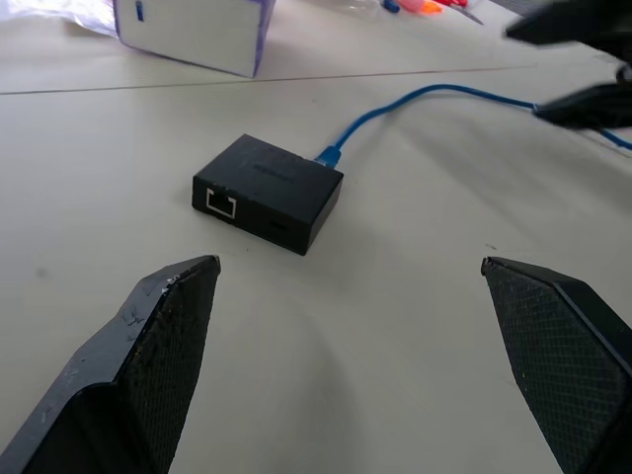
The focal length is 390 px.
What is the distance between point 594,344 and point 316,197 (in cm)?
11.8

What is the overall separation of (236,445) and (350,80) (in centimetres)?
27.4

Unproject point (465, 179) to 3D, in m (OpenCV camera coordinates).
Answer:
(0.089, -0.037, 0.233)

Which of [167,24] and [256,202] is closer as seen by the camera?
[256,202]

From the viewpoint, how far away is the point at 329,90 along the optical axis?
0.281 meters

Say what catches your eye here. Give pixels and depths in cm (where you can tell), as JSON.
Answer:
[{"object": "box", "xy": [269, 193], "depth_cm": 16.0}, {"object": "cable", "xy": [380, 111]}]

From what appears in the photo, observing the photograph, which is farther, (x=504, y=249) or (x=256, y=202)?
(x=504, y=249)

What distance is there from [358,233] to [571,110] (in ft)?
0.509

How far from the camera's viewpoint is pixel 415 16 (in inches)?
18.98

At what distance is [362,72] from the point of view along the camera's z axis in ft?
1.044

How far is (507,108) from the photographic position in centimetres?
33.1

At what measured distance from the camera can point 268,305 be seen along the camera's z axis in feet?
0.455

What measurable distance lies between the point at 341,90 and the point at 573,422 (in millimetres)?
263

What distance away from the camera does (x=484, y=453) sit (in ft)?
0.340

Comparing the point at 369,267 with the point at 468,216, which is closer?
the point at 369,267

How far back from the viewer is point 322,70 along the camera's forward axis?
11.96 inches

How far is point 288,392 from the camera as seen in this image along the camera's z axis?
0.116 m

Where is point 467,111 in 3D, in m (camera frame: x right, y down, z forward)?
(0.120, -0.103, 0.307)
